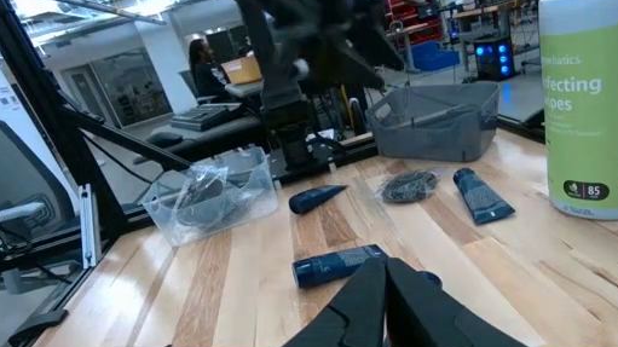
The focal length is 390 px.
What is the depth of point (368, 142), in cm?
79.6
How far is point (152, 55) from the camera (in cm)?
463.6
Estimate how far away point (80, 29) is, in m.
4.384
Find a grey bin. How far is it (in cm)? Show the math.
Location: (433, 121)
Opposite edges: (369, 122), (496, 122)
Apparent size = 496 - 369 = 127 px
Physical size ≈ 21.0 cm
Depth = focal length · physical size / apparent size = 390 · 21.0 / 127 = 64.5 cm
